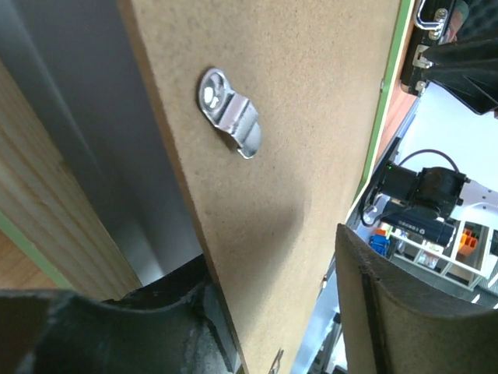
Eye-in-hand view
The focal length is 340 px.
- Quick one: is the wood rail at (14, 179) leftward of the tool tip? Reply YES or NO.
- YES
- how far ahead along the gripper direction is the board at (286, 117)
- 0.010 metres
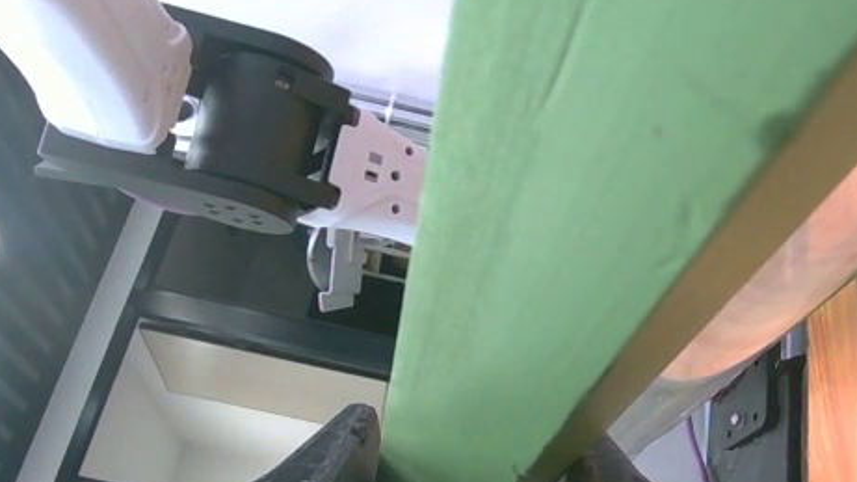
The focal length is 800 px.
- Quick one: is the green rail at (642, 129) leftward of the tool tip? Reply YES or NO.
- NO
